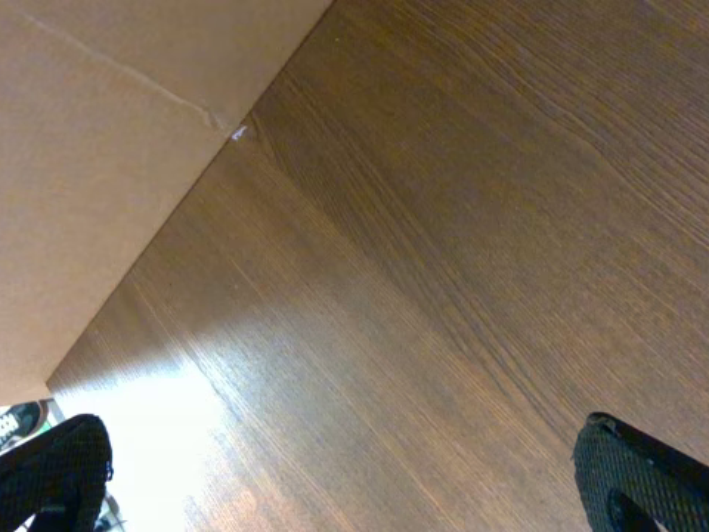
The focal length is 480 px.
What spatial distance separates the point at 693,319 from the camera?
0.32 meters

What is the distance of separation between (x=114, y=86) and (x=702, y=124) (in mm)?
419

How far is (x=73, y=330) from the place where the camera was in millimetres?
527

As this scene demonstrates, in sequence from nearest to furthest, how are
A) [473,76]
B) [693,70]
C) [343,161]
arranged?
[693,70], [473,76], [343,161]

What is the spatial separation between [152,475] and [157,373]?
106mm

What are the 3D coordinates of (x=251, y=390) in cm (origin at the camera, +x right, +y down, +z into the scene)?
(-9.7, 11.8, 45.2)

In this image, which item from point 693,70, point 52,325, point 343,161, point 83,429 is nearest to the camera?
point 83,429

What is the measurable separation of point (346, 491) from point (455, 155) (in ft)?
0.98

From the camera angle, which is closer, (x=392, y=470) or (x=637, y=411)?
(x=637, y=411)

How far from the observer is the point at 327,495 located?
0.42 metres

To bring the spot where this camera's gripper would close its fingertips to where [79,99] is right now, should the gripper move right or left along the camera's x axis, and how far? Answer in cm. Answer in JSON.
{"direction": "left", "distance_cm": 19.6}

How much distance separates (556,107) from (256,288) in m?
0.30

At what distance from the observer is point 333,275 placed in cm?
42.7

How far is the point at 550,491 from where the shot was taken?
1.150 feet

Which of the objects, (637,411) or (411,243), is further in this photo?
(411,243)

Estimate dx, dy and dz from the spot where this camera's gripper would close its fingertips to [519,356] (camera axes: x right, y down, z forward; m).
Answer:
(0.127, 0.035, 0.269)

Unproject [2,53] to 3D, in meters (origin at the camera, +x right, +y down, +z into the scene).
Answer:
(-0.214, -0.129, 0.286)

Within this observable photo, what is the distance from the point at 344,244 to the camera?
424 mm

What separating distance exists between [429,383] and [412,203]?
14.9 centimetres

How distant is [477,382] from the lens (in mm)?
374

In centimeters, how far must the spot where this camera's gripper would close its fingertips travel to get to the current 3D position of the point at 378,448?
33.0

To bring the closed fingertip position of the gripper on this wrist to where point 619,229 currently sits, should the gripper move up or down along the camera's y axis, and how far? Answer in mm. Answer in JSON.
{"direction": "up", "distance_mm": 60}

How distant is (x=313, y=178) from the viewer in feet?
1.44

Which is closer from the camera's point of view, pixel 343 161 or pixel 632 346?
pixel 632 346

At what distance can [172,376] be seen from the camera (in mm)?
490

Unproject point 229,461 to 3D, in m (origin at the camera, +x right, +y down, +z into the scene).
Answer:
(-0.120, 0.189, 0.458)

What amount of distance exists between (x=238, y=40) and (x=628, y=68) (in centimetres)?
30.6
